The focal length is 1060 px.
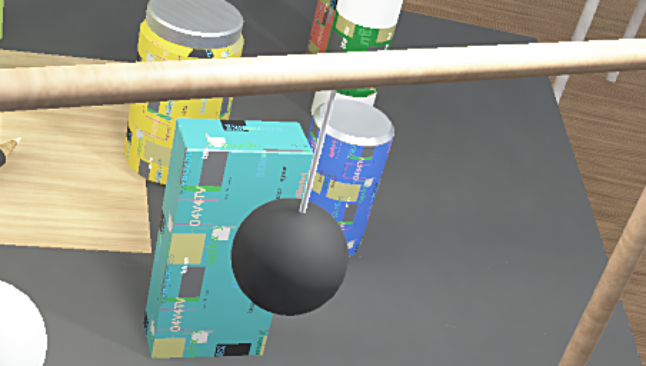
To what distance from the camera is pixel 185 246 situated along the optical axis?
2.276ft

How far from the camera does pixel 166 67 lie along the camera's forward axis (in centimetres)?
30.9

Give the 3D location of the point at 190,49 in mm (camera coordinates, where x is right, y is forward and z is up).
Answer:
(-106, 850, 106)

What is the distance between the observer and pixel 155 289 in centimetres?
73.6

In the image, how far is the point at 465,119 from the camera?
1.149 m

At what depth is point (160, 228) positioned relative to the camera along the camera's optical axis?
720mm

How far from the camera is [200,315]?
28.87 inches

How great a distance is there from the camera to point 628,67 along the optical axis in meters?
0.401

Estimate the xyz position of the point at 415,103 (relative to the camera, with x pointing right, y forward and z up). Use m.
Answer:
(0.099, 1.154, 0.085)

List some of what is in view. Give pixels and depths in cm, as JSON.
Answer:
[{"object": "box", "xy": [206, 226], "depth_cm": 68.9}]

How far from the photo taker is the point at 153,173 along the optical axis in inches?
35.88
